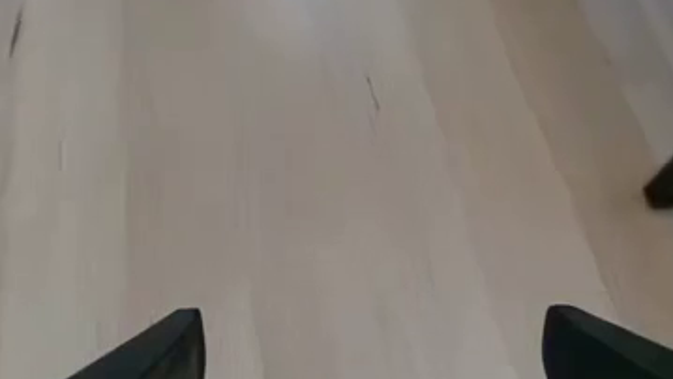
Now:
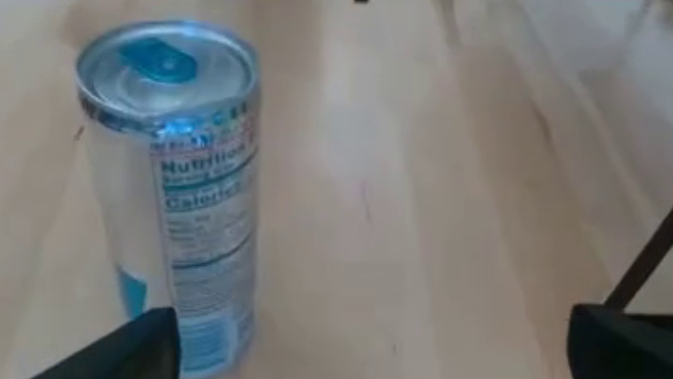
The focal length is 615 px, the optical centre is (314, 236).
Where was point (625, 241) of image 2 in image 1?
[665, 100]
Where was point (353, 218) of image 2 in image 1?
[363, 111]
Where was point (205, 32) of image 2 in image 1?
moved
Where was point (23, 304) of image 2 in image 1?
[2, 274]
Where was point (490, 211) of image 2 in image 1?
[515, 82]
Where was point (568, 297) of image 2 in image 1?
[614, 181]
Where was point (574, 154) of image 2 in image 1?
out of view
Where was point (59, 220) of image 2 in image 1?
[17, 160]
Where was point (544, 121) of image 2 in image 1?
out of view
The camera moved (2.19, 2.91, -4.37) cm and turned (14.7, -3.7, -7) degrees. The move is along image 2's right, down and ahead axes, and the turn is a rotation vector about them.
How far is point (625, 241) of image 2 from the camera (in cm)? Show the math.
Match in image 1: (665, 100)
Lens distortion: small
Corrected for the turn = (665, 100) rotated by (-14.7, 3.7, 7) degrees = (719, 305)
Disparity in x = 719 - 625 = 94 px
Pixels from centre = 719 - 314 = 405 px
Depth = (focal length * move right - pixels from centre * move ahead) / disparity = (615 * 2.19 - 405 * (-4.37)) / 94 = (1346.85 - (-1769.85)) / 94 = 3116.7 / 94 = 33.2 cm
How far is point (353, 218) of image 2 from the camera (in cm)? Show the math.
Match in image 1: (363, 111)
Lens distortion: small
Corrected for the turn = (363, 111) rotated by (-14.7, 3.7, 7) degrees = (407, 279)
Disparity in y = 279 - 218 = 61 px
Pixels from centre = 279 - 236 = 43 px
Depth = (focal length * move down - pixels from centre * move ahead) / disparity = (615 * 2.91 - 43 * (-4.37)) / 61 = (1789.65 - (-187.91)) / 61 = 1977.56 / 61 = 32.4 cm
